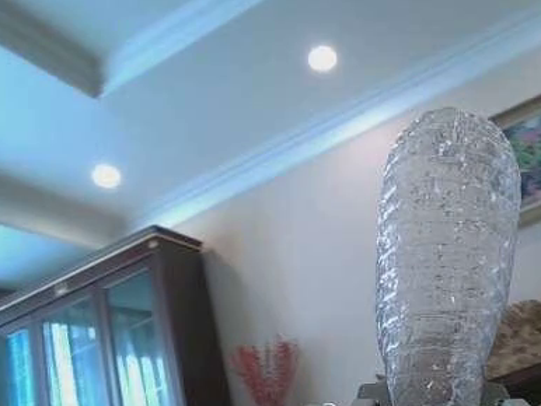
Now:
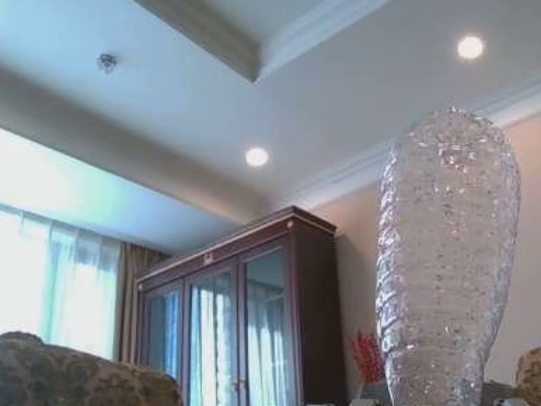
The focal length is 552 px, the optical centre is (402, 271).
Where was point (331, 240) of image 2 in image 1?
[198, 256]
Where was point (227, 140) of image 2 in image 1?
[71, 161]
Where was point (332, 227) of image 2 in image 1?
[198, 243]
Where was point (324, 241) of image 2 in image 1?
[190, 258]
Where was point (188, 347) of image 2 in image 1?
[47, 388]
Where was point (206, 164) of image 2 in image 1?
[47, 187]
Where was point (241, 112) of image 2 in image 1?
[85, 131]
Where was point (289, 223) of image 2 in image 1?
[152, 243]
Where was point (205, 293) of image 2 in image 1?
[57, 326]
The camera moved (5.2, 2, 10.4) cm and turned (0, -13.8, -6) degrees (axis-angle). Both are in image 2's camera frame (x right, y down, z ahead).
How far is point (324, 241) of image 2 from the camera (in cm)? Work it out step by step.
Match in image 1: (190, 258)
Lens distortion: small
With the camera's turn undone = (190, 258) rotated by (0, 13.8, 6) degrees = (334, 245)
Parallax in x = 334 - 324 = 10 px
Pixels from centre = 334 - 402 = -68 px
Depth = (focal length * move right - pixels from centre * move ahead) / parallax = (552 * 5.2 - (-68) * 10.4) / 10 = (2870.4 - (-707.2)) / 10 = 3577.6 / 10 = 357.8 cm
